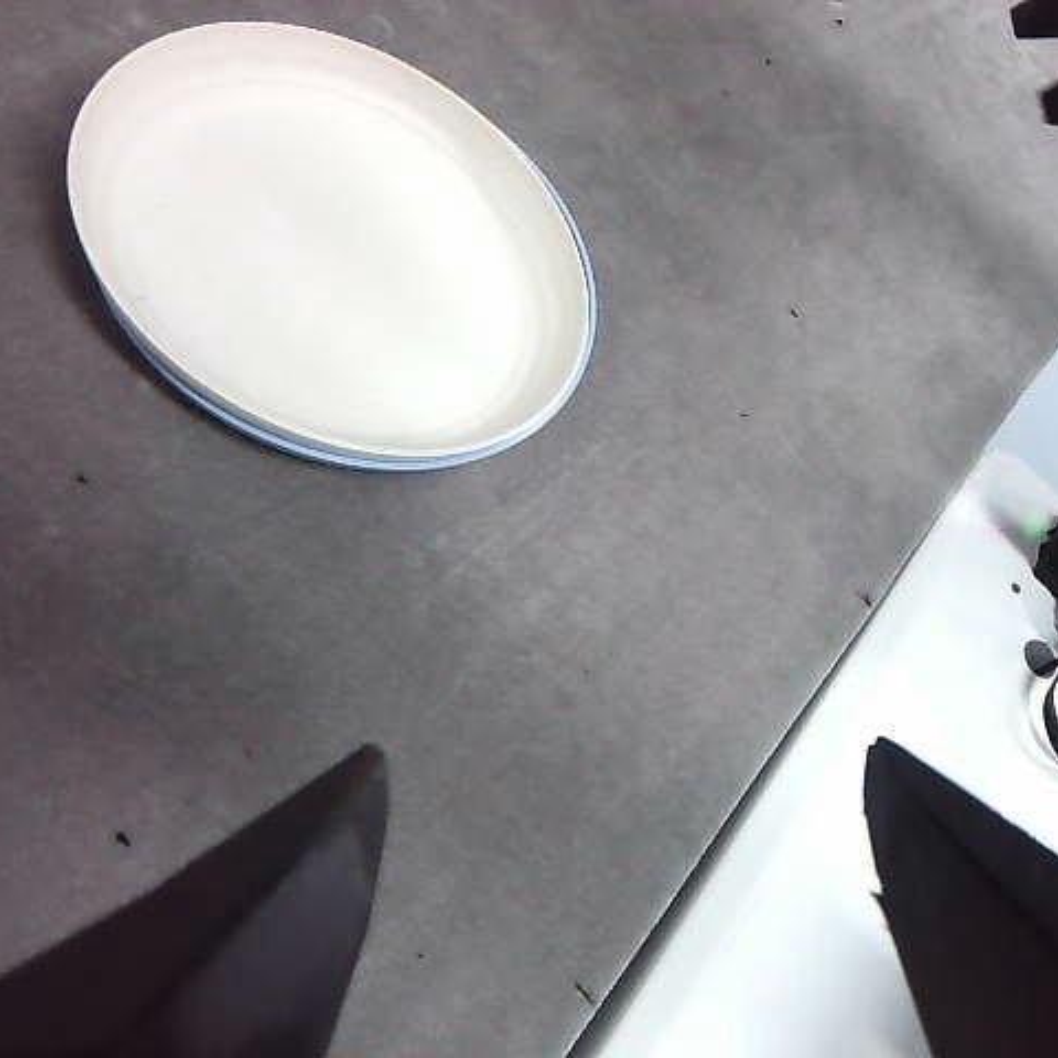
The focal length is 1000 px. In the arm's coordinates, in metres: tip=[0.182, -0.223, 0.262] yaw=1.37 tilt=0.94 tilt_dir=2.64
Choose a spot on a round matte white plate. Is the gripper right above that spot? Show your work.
Round matte white plate: pixel (327, 247)
Spot straight below the gripper: (349, 982)
Error right in the picture ≈ -0.049 m
Error up in the picture ≈ 0.278 m
Picture right, in the arm's axes = (cos(yaw), sin(yaw)) = (cos(1.37), sin(1.37)) = (0.199, 0.980)
Picture up, in the arm's axes = (-sin(yaw), cos(yaw)) = (-0.980, 0.199)
Move = error right * picture right + error up * picture up = -0.049 * (0.199, 0.980) + 0.278 * (-0.980, 0.199) = (-0.282, 0.007) m
Target = tip + move = (0.182, -0.223) + (-0.282, 0.007) = (-0.100, -0.216) m
Length of the move = sqrt((-0.282)^2 + 0.007^2) = 0.282 m
Lined up (within 0.02 m)? 0.282 >= 0.02, so no
